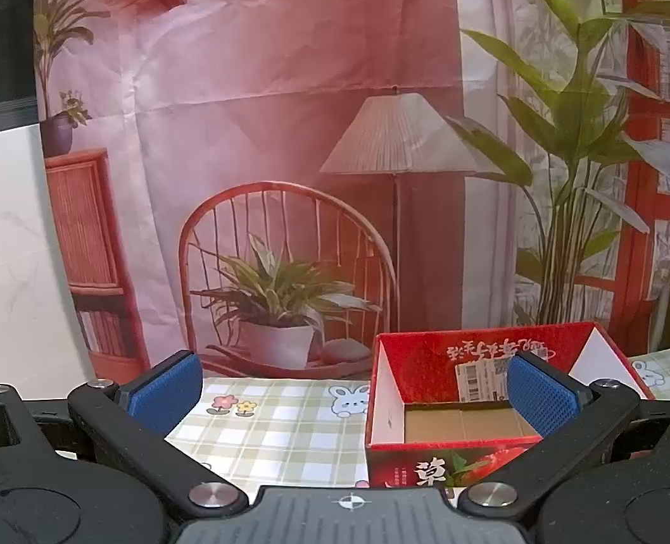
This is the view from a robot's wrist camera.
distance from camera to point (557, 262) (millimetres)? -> ~698 millimetres
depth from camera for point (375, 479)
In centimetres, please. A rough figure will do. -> ~41 centimetres
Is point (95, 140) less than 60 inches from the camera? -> Yes
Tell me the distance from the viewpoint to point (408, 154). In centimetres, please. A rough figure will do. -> ~67 centimetres
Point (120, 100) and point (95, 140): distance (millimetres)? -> ~97 millimetres
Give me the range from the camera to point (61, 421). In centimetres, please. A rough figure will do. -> ~9 centimetres
